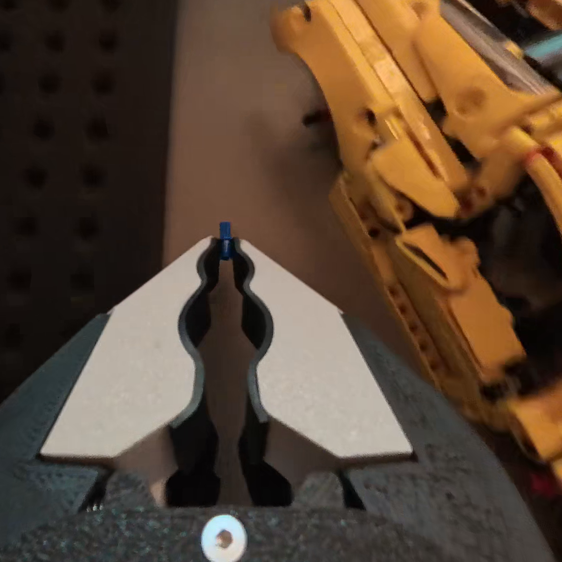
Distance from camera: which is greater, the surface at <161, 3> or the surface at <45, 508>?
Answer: The surface at <161, 3> is the farther one.
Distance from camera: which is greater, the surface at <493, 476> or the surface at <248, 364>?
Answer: The surface at <248, 364> is the farther one.
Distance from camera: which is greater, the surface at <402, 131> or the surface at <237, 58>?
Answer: The surface at <237, 58> is the farther one.
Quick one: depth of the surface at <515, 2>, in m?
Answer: About 0.145 meters.
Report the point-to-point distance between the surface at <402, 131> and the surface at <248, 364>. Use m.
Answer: ~0.102 meters
